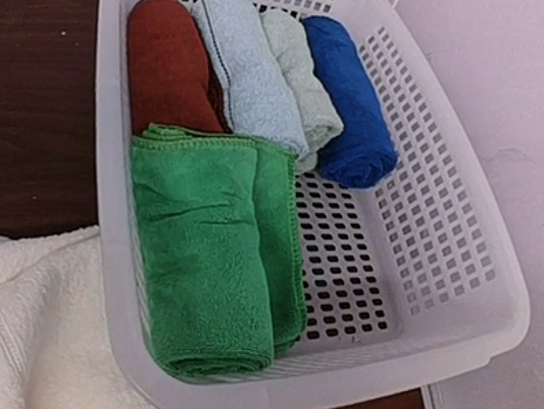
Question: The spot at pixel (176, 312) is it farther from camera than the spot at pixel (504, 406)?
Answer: no

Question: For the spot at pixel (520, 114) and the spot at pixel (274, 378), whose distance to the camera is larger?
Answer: the spot at pixel (520, 114)

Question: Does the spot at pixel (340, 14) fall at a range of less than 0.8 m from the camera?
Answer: yes

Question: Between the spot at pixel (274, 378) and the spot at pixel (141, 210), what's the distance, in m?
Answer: around 0.123 m

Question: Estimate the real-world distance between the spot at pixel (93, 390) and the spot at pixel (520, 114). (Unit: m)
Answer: around 0.367 m

